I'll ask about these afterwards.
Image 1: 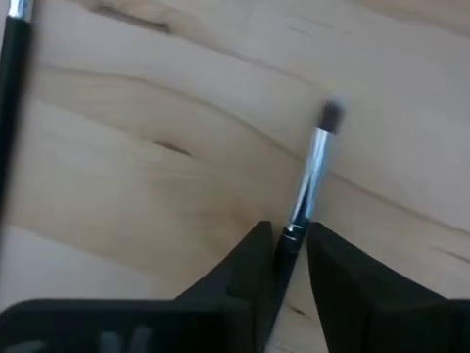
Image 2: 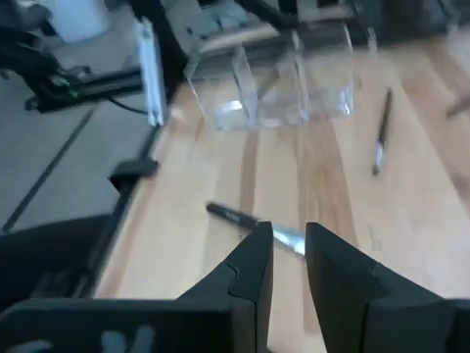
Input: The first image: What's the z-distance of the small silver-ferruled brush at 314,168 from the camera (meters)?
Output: approx. 0.095 m
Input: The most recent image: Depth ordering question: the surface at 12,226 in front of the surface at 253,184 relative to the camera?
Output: no
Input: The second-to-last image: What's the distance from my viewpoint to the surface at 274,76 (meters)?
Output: approx. 0.093 m
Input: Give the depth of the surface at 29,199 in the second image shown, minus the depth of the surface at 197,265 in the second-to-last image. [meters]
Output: 1.859 m
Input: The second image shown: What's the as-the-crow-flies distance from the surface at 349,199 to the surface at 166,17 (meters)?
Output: approx. 0.378 m
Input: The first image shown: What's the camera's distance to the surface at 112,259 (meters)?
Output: approx. 0.100 m
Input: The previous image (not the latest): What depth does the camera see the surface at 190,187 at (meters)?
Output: approx. 0.097 m
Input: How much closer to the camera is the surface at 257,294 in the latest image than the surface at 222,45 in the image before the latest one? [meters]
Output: 0.031 m
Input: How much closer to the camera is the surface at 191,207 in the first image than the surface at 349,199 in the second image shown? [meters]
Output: 0.181 m
